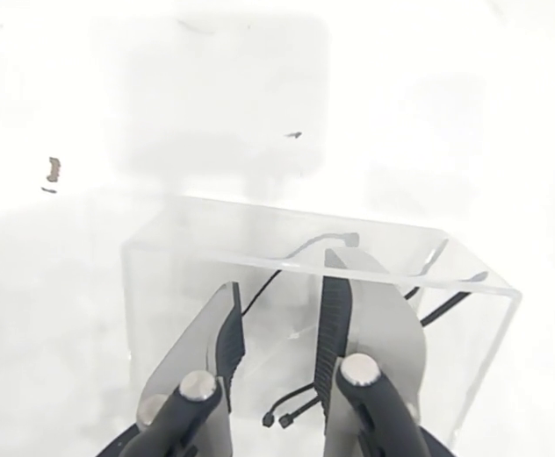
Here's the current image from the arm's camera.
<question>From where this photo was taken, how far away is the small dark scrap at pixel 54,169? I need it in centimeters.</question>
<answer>I'd say 12.8 centimeters.</answer>
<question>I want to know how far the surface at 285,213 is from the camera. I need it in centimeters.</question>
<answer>Roughly 12.9 centimeters from the viewpoint.</answer>
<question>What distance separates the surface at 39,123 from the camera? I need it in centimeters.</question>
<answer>I'd say 12.4 centimeters.</answer>
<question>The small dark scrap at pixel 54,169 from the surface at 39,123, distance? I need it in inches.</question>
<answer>My estimate is 0.5 inches.</answer>
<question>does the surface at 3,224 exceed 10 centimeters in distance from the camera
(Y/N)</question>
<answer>Y</answer>
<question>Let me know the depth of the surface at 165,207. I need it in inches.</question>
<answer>I'd say 5.1 inches.</answer>
